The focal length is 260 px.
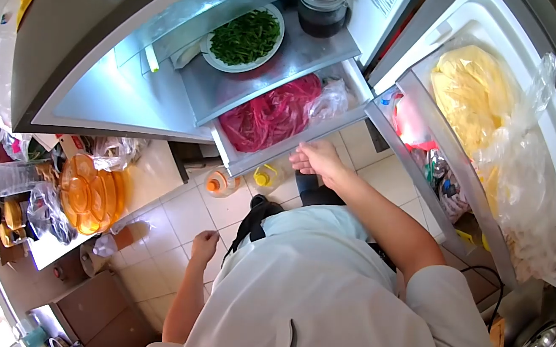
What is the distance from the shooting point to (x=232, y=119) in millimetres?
669

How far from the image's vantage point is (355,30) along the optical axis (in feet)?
1.692

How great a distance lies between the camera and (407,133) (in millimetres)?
447

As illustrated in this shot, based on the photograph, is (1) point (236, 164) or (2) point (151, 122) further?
(1) point (236, 164)

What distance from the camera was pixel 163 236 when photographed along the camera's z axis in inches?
66.27

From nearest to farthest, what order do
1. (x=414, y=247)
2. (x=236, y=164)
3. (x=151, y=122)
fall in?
(x=414, y=247) < (x=151, y=122) < (x=236, y=164)

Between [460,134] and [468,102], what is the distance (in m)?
0.040

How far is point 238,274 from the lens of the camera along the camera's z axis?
1.205ft

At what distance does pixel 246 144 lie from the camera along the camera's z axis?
2.291ft

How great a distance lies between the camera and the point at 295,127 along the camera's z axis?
0.693 m

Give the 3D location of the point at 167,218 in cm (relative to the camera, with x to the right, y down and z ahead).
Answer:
(-76.6, 29.9, 164.7)

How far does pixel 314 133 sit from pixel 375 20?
0.296 meters

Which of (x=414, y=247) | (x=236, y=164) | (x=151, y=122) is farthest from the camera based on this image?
(x=236, y=164)

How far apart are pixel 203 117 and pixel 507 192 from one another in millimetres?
643

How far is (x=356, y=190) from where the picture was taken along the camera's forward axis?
0.473m

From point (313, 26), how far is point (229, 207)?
1.249 m

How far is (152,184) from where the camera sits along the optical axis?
725 millimetres

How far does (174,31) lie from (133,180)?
0.526 metres

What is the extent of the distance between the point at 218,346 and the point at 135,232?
6.003ft

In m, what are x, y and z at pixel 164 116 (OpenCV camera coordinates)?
(-0.238, -0.120, 0.496)

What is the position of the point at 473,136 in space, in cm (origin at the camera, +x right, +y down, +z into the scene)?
(22.0, -4.4, 22.9)

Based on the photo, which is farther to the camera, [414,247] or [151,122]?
[151,122]
